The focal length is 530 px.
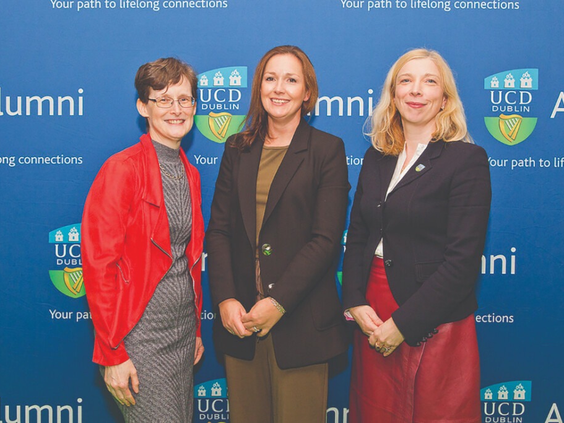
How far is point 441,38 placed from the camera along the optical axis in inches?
99.9

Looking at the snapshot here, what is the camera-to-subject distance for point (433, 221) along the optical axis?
5.99 ft

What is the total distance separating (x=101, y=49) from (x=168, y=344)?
1.48 metres

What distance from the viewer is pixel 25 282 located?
263 cm

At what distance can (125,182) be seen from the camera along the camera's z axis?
1781 mm

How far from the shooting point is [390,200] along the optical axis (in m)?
1.89

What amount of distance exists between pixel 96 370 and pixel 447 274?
5.98 ft

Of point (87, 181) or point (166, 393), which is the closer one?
point (166, 393)

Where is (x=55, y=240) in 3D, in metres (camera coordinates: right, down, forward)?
(-1.12, 0.14, 2.62)

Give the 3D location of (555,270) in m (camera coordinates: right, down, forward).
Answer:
(1.34, 0.29, 2.63)

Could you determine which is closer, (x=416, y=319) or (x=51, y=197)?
(x=416, y=319)

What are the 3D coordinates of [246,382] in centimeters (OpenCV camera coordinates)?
(-13, 65, 202)

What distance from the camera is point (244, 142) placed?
6.79 ft

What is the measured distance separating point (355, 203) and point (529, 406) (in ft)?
5.00

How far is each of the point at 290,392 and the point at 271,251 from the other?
519 mm

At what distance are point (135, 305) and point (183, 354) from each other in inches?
11.1

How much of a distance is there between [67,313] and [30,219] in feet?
1.64

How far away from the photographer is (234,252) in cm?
201

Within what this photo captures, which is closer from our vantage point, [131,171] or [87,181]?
[131,171]

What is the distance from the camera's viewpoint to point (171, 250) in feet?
6.14

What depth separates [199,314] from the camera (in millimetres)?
2075
